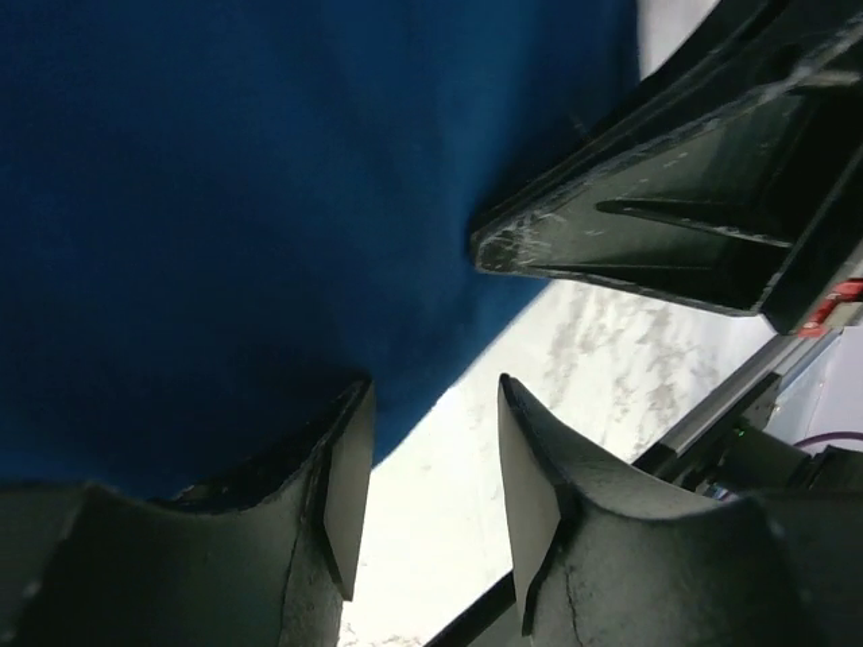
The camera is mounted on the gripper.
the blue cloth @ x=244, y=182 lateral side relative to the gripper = left
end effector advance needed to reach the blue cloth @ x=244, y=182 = 2.6 centimeters
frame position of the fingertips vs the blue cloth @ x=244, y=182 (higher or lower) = lower
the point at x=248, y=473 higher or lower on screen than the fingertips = lower
